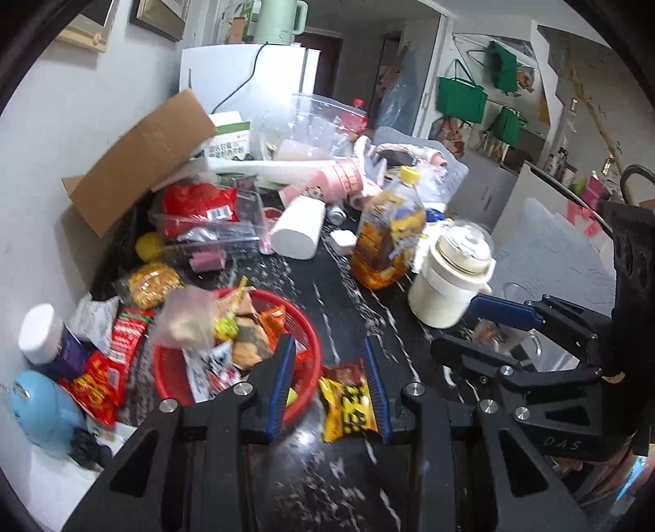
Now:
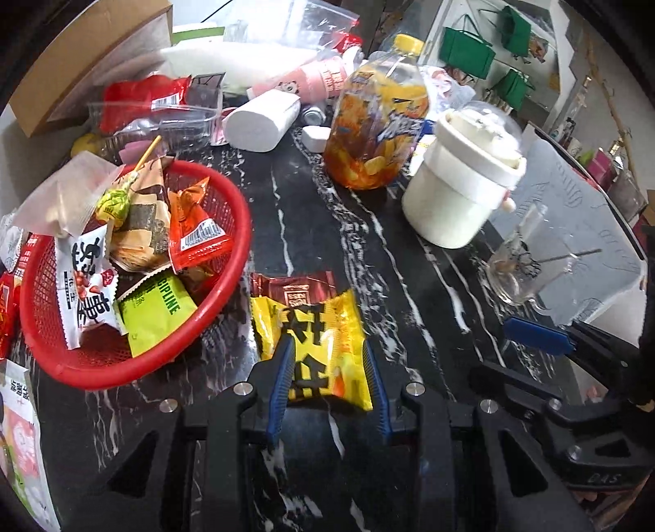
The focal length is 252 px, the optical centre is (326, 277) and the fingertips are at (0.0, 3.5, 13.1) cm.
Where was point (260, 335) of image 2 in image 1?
[327, 403]
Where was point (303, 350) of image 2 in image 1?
[352, 406]
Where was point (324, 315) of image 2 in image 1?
[362, 387]
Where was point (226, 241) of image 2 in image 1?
[305, 352]
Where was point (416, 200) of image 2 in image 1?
[417, 298]
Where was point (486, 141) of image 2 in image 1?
[463, 259]
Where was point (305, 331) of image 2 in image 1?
[352, 397]
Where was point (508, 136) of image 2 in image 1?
[482, 245]
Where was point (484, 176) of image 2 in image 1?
[460, 288]
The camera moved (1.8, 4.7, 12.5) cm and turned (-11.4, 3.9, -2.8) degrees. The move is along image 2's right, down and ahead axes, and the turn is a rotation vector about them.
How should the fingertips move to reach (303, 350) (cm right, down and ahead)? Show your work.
Same point in image 1: (352, 406)
Lens distortion: too large to triangulate
Estimated depth: about 13.3 cm
Right of the camera = (x - centre x) * depth / focal length = (303 - 326) * 13.3 / 252 = -1.2 cm
Down from the camera = (y - centre y) * depth / focal length = (350 - 277) * 13.3 / 252 = 3.9 cm
Offset = (right, down, depth) - fingertips = (-1.2, 3.9, 13.3) - (0.0, 3.5, 13.1) = (-1.2, 0.4, 0.2) cm
Would the fingertips close on that exact spot? yes
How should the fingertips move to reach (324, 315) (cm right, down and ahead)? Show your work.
Same point in image 1: (362, 387)
Lens distortion: too large to triangulate
Estimated depth: about 14.3 cm
Right of the camera = (x - centre x) * depth / focal length = (324 - 326) * 14.3 / 252 = -0.1 cm
Down from the camera = (y - centre y) * depth / focal length = (315 - 277) * 14.3 / 252 = 2.2 cm
Offset = (right, down, depth) - fingertips = (-0.1, 2.2, 14.3) - (0.0, 3.5, 13.1) = (-0.1, -1.3, 1.2) cm
Would the fingertips close on that exact spot? no
